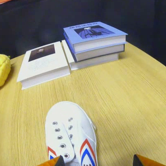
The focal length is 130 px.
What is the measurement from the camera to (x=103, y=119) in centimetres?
24.5

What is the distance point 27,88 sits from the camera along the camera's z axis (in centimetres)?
38.8

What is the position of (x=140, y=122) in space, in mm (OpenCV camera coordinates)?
(104, 81, 219)

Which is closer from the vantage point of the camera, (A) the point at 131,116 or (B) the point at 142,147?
(B) the point at 142,147

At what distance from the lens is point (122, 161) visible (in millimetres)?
164

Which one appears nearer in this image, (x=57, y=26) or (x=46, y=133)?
(x=46, y=133)

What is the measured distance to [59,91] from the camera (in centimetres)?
34.6

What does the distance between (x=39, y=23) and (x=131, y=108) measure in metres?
0.689

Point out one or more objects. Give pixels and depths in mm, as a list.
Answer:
- white book (44, 64): 410 mm
- wooden table (144, 106): 253 mm
- white canvas shoe (74, 155): 156 mm

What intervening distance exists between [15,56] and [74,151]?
0.761 meters

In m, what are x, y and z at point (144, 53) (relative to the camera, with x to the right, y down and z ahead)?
(0.224, -0.134, 0.464)

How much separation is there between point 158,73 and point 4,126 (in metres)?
0.443

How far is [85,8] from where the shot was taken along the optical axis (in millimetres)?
659

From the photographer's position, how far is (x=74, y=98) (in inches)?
12.38

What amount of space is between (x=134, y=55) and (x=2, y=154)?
51.4 centimetres

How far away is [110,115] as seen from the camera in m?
0.250

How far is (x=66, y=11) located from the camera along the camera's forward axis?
0.648 m

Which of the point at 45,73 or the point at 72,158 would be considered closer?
the point at 72,158
